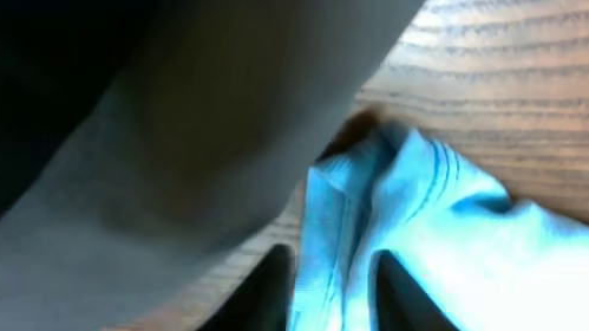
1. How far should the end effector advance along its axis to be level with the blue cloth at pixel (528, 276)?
The blue cloth at pixel (528, 276) is 0.042 meters ahead.
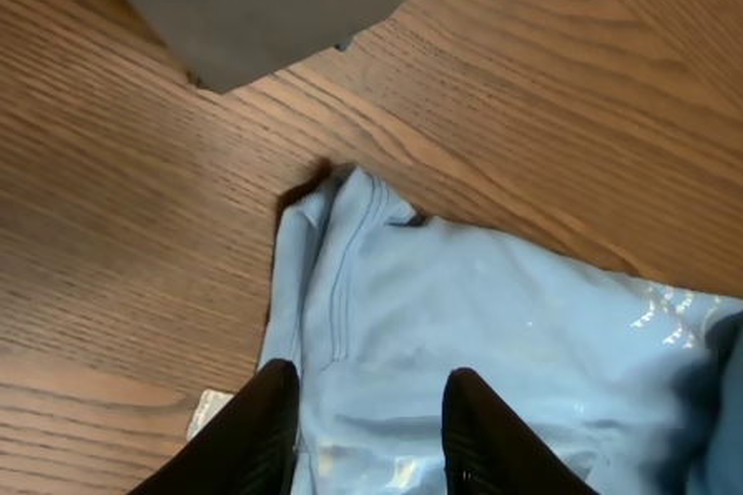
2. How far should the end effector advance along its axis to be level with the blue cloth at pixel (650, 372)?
The blue cloth at pixel (650, 372) is 0.215 meters ahead.
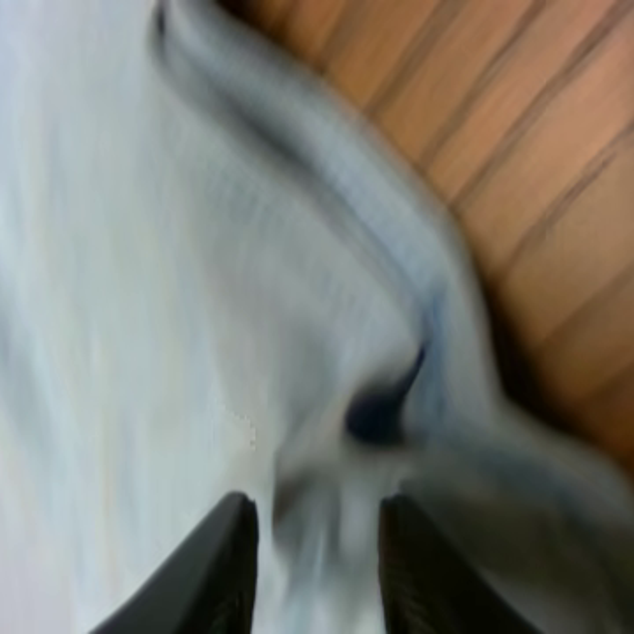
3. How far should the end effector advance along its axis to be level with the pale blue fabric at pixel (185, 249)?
The pale blue fabric at pixel (185, 249) is 0.036 meters ahead.
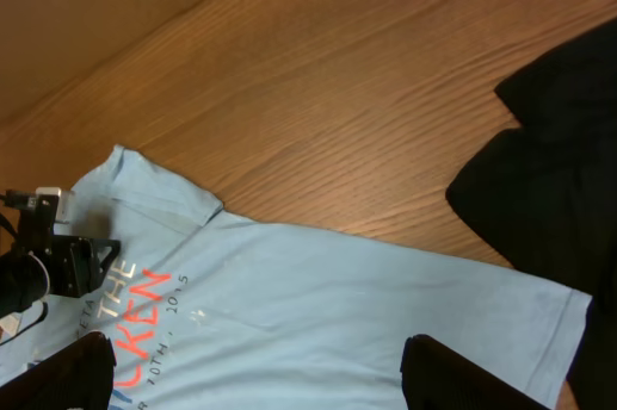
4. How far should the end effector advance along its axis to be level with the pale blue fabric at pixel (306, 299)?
The pale blue fabric at pixel (306, 299) is 0.311 meters ahead.
